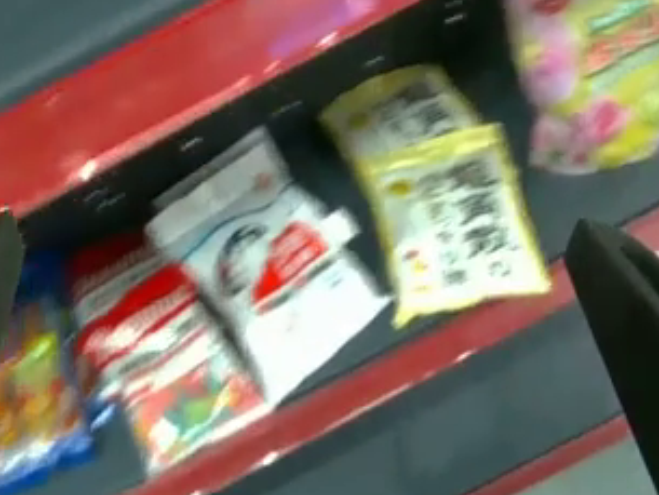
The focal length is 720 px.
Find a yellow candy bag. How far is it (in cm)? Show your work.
Position in the image: (426, 154)
Edges: (375, 214), (513, 165)
Size in pixels = sqrt((513 - 375)^2 + (214 - 165)^2) = 146 px
True size ≈ 13.7 cm
Depth = focal length * true size / size in pixels = 720 * 13.7 / 146 = 67.6 cm
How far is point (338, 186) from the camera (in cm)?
73.9
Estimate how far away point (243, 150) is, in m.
0.76
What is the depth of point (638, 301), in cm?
10.5
